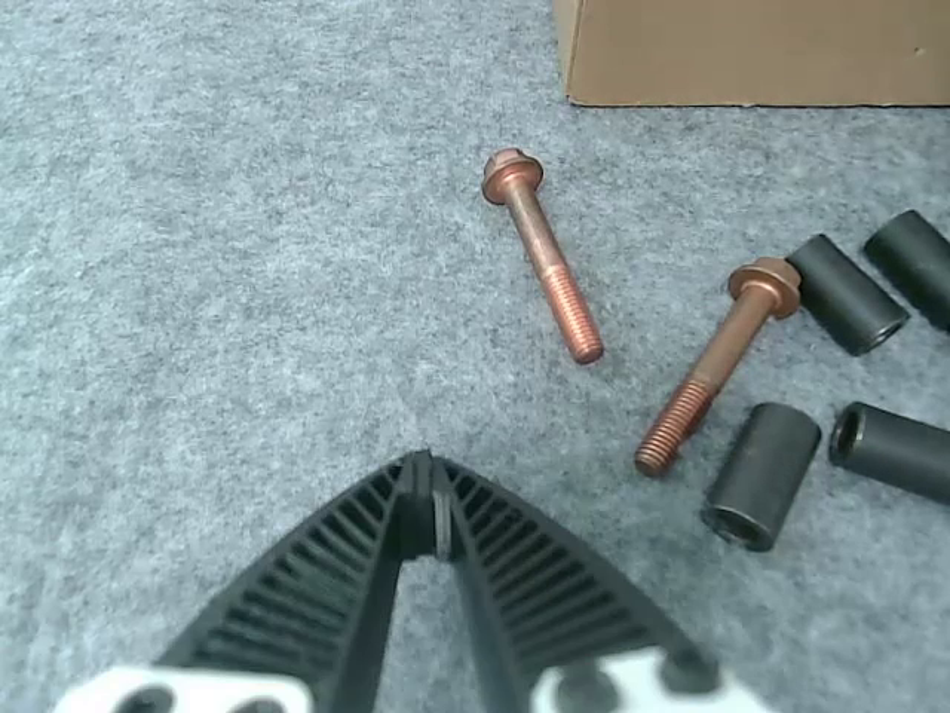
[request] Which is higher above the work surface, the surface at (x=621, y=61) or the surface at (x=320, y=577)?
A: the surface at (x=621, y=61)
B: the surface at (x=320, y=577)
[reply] B: the surface at (x=320, y=577)
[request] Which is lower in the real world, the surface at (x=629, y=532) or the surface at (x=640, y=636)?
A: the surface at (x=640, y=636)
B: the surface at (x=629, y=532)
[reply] B: the surface at (x=629, y=532)
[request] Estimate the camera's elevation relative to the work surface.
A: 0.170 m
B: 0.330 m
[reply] A: 0.170 m
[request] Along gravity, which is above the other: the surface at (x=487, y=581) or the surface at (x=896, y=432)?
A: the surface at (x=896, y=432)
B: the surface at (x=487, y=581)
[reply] B: the surface at (x=487, y=581)
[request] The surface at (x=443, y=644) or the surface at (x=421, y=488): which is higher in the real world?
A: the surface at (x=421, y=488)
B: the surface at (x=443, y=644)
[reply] A: the surface at (x=421, y=488)
